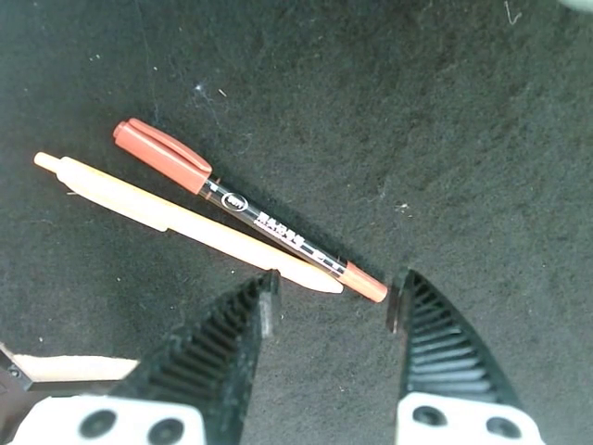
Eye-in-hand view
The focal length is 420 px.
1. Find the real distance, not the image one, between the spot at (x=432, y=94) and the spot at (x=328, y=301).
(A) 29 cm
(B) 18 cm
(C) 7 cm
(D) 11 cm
(D) 11 cm
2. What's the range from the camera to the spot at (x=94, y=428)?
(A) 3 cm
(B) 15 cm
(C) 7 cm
(C) 7 cm
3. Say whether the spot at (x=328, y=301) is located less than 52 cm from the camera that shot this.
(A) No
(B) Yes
(B) Yes
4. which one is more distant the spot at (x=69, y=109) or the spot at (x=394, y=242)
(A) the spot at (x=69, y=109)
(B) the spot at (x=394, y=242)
(B) the spot at (x=394, y=242)
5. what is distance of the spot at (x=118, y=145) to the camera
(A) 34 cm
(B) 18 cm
(B) 18 cm
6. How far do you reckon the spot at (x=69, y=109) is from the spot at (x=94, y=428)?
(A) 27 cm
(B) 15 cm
(B) 15 cm
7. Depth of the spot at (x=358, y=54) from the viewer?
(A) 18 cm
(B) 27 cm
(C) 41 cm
(A) 18 cm
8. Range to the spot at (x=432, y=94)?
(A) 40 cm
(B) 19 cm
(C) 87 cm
(B) 19 cm
